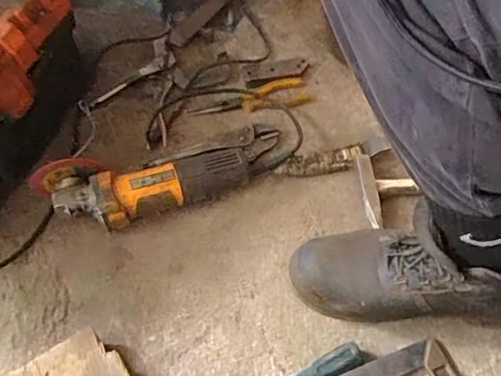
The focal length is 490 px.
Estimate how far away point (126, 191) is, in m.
0.63
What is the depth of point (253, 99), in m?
0.79
